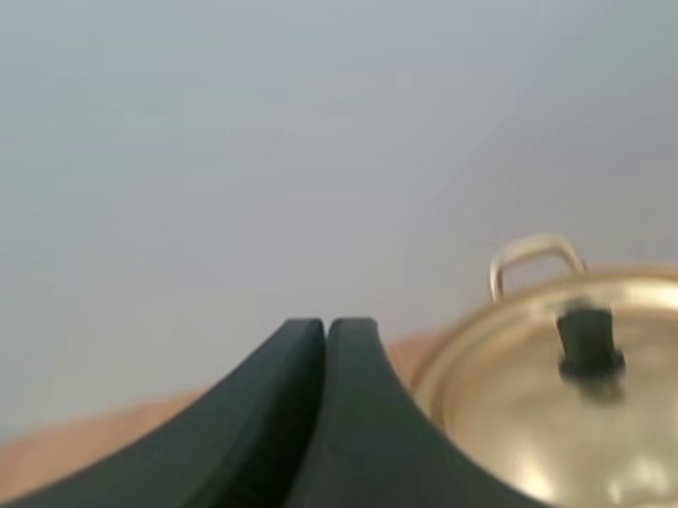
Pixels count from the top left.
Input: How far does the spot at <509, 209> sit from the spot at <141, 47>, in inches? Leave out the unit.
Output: 10.4
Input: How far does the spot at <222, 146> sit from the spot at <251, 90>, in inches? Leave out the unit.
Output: 1.7
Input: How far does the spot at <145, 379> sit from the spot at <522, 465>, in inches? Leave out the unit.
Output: 14.0
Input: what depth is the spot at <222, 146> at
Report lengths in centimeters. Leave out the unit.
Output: 47.0
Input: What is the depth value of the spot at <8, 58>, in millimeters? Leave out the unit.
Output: 454
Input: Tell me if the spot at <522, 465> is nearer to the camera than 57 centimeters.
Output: yep
